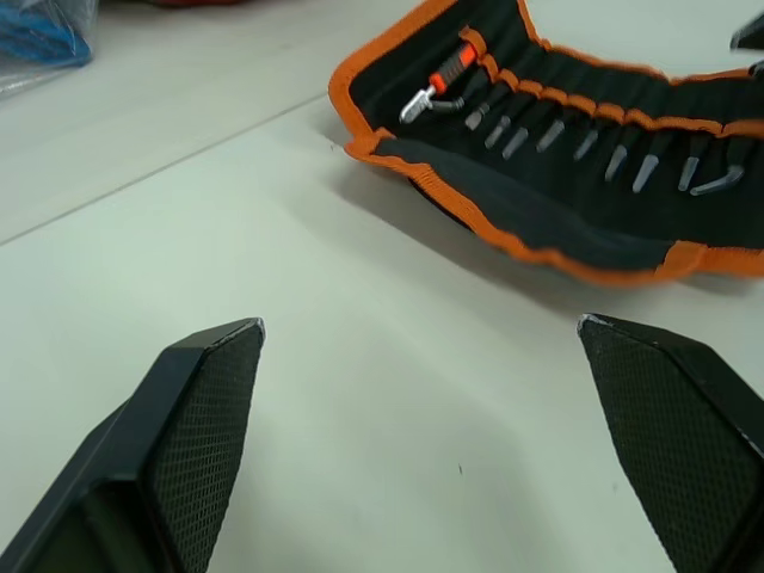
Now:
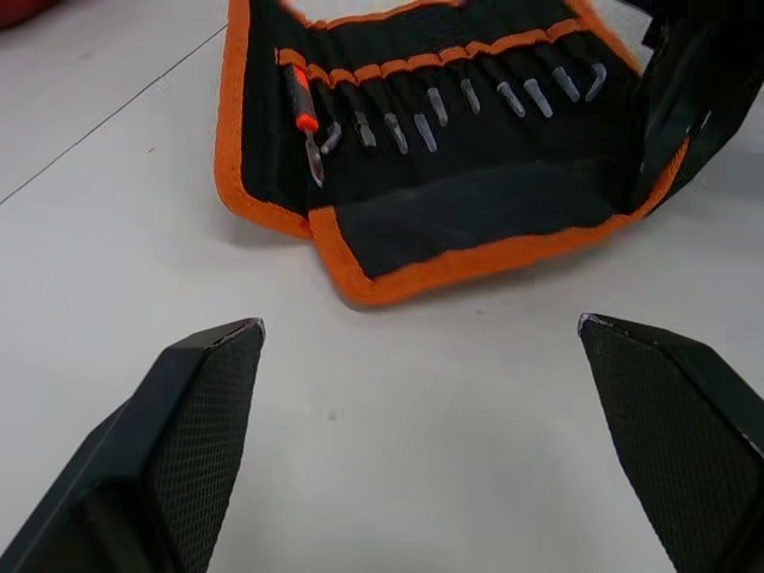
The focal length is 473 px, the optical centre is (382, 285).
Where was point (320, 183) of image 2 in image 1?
moved
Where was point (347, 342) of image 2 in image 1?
[492, 392]
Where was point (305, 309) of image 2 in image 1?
[454, 345]
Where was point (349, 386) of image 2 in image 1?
[486, 438]
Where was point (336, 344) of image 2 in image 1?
[479, 390]
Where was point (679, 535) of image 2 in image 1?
on the gripper
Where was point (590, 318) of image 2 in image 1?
on the gripper
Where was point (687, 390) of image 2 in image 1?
on the gripper
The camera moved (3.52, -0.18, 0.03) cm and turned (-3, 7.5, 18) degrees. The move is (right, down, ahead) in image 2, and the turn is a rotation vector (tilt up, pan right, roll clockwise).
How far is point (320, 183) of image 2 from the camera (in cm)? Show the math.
Same point in image 1: it moved, so can't triangulate
Estimated depth ≈ 19.7 cm
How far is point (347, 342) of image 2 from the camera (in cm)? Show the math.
Same point in image 1: (492, 392)
Lens distortion: small
Without the rotation = (492, 392) rotated by (3, -7.5, -18) degrees = (451, 336)
Parallax in x = 451 - 347 = 104 px
Pixels from centre = 451 - 382 = 69 px
Depth = (focal length · move right - pixels from centre · move ahead) / parallax = (473 · 3.52 - 69 · 0.03) / 104 = (1664.96 - 2.07) / 104 = 1662.89 / 104 = 16.0 cm
